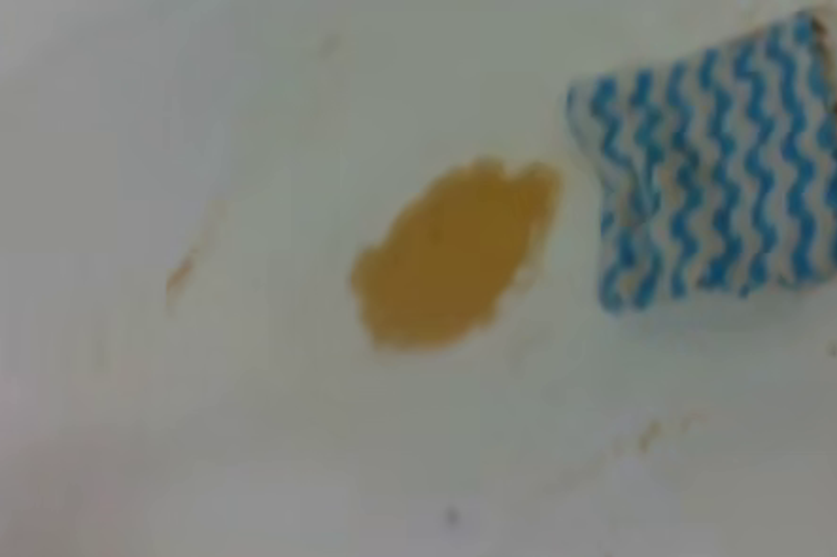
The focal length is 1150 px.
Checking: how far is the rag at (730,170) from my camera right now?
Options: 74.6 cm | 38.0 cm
38.0 cm
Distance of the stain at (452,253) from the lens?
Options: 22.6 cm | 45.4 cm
45.4 cm
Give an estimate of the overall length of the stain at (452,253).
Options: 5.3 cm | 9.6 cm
9.6 cm
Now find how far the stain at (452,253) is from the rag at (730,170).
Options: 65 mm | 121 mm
121 mm
